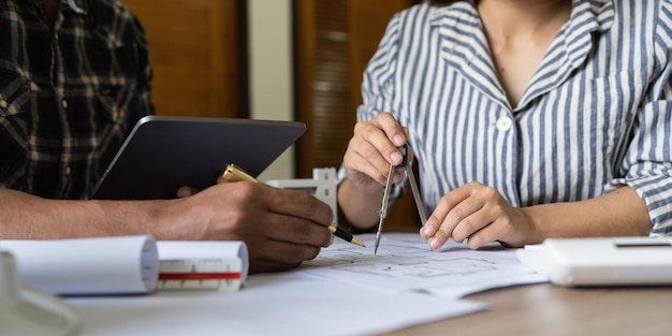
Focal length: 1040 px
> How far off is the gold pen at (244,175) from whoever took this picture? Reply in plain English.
The depth is 37.4 in.
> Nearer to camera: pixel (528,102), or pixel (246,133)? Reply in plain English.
Pixel (246,133) sits closer.
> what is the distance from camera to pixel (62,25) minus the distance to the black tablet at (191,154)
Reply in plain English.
Pixel (62,25) sits 11.2 in further back.
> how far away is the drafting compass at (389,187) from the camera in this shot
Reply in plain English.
Its depth is about 40.1 in.
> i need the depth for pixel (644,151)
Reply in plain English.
Maybe 45.5 in.
